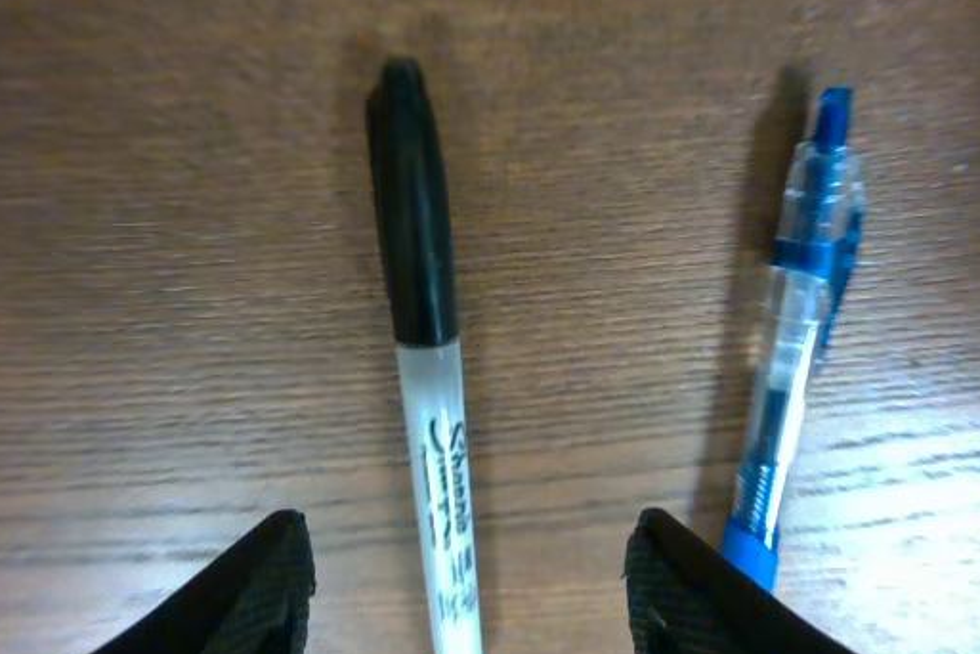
[request] If I wanted my jaws lined up with the marker at (x=405, y=152), how far would I slide sideways? Report lengths in millimetres. Roughly is fine. Just the number. Count right as positive.
[reply] -13
[request] If I wanted my jaws lined up with the blue pen at (x=826, y=199), how far would I slide sideways? Report lengths in millimetres. Roughly is fine. Just the number. Use signs: + is right.
[reply] +65
[request] By how much should the gripper move forward to bring its tips level with the blue pen at (x=826, y=199)? Report lengths in millimetres. Roughly is fine. Just the number.
[reply] 42
[request] Compute the distance along the gripper's forward axis from the finger tips to the marker at (x=405, y=152). Report lengths in millimetres. Roughly is fine. Just the number.
[reply] 42
